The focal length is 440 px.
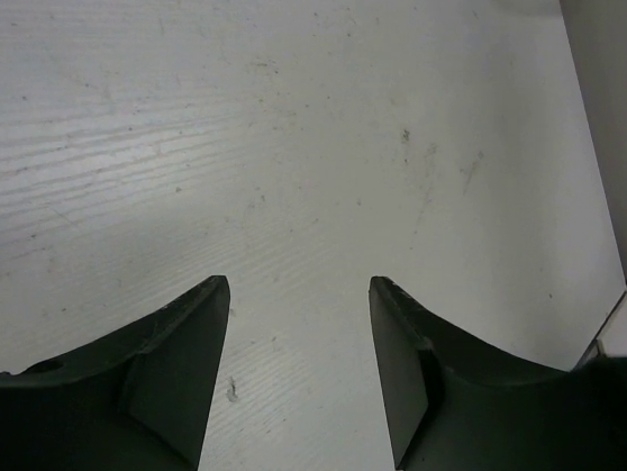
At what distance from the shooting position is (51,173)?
16.0cm

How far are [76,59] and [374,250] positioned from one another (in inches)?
7.15

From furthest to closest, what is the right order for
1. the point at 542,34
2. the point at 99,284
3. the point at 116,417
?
the point at 542,34
the point at 99,284
the point at 116,417

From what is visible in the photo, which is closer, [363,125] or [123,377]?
[123,377]

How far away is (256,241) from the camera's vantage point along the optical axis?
0.21 meters

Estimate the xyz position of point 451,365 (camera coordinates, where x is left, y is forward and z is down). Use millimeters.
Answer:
(-23, 72, 22)

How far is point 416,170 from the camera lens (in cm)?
30.5

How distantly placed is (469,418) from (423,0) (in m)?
0.35

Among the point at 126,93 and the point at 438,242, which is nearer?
the point at 126,93

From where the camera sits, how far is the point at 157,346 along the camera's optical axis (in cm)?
8.7

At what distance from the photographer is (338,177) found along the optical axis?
0.26 m

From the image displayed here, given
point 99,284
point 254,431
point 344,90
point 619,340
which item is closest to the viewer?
point 99,284

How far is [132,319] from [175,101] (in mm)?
96

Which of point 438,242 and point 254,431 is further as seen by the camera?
point 438,242

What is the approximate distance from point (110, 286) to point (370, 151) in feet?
0.56

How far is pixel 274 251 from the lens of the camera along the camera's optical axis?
221mm

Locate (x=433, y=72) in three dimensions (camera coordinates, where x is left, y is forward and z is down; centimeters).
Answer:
(-9.1, 33.2, -12.3)

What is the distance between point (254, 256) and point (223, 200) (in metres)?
0.03

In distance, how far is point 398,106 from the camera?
300mm

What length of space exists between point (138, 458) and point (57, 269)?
106 mm

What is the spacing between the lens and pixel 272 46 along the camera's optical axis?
23.4cm

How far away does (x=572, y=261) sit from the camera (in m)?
0.47

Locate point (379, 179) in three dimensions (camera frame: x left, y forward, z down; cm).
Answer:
(-4.2, 27.9, -3.6)
